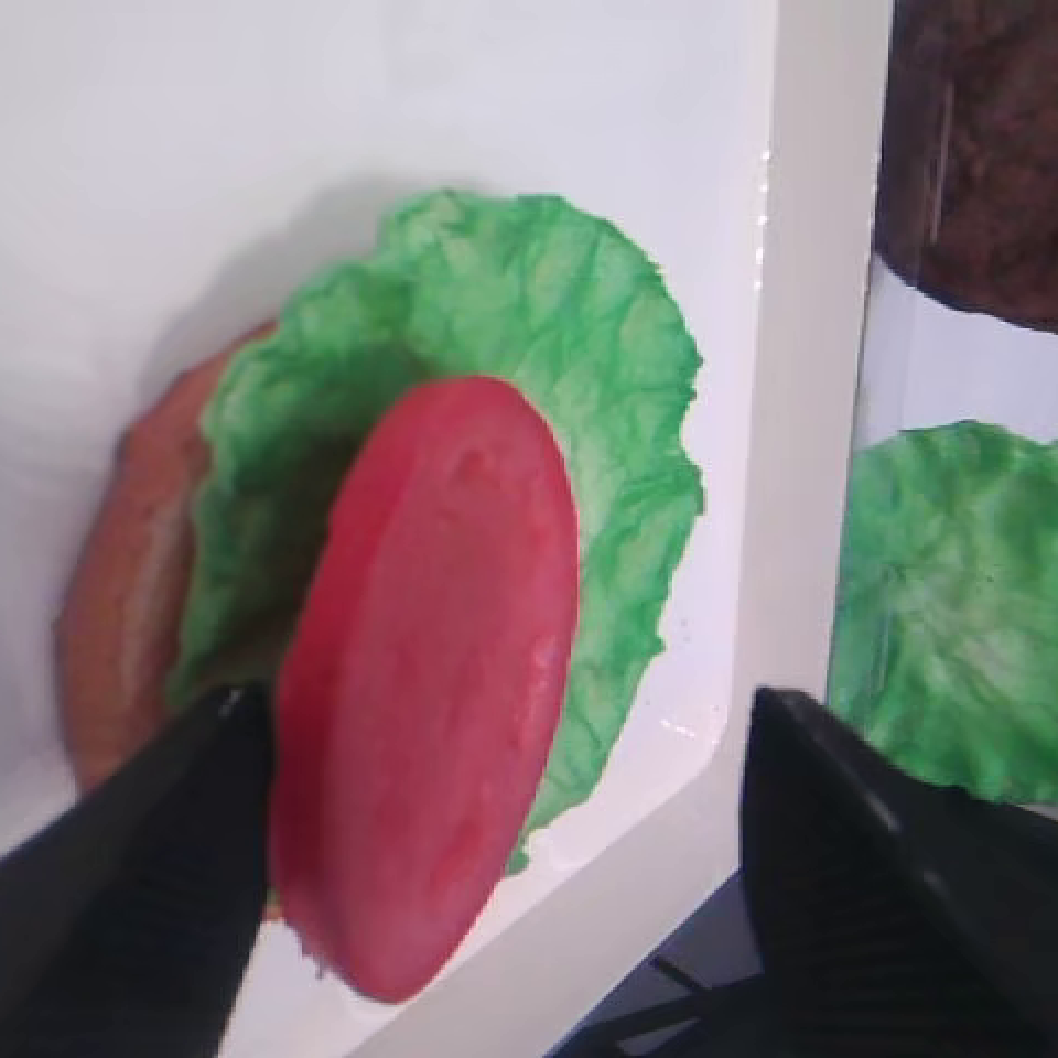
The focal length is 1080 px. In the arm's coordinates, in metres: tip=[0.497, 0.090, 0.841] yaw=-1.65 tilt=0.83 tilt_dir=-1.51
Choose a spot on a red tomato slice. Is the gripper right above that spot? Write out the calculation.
Red tomato slice: pixel (435, 660)
Where the gripper would land: (420, 690)
Gap right in the picture ≈ 0.003 m
Gap up in the picture ≈ 0.003 m
Picture right, in the arm's axes = (cos(yaw), sin(yaw)) = (cos(-1.65), sin(-1.65)) = (-0.079, -0.997)
Picture up, in the arm's axes = (-sin(yaw), cos(yaw)) = (0.997, -0.079)
Move = gap right · picture right + gap up · picture up = 0.003 · (-0.079, -0.997) + 0.003 · (0.997, -0.079) = (0.003, -0.003) m
Target = tip + move = (0.497, 0.090) + (0.003, -0.003) = (0.500, 0.087) m
Length of the move = √(0.003² + (-0.003)²) = 0.004 m
Lined up (within 0.02 m)? 0.004 < 0.02, so yes
